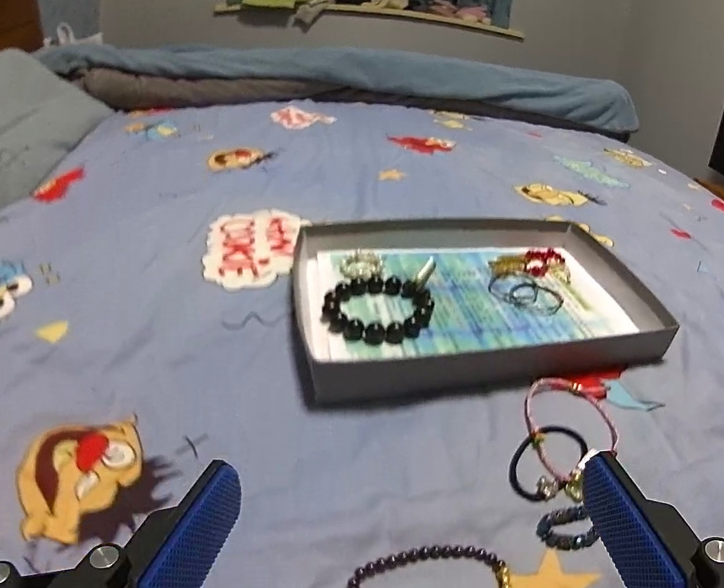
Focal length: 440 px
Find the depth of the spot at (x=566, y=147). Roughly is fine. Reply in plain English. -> About 0.93m from the camera.
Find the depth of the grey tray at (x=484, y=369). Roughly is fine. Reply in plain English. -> About 0.27m from the camera.
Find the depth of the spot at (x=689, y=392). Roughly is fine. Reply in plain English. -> About 0.27m from the camera.
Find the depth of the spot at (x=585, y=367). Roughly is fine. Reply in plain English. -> About 0.29m from the camera.
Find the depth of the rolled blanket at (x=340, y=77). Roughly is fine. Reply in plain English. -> About 1.08m from the camera.
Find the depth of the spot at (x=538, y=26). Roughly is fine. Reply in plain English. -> About 1.99m from the camera.
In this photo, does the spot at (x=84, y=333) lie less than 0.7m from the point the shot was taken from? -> Yes.
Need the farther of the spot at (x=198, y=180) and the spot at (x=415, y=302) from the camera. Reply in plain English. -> The spot at (x=198, y=180) is the more distant one.
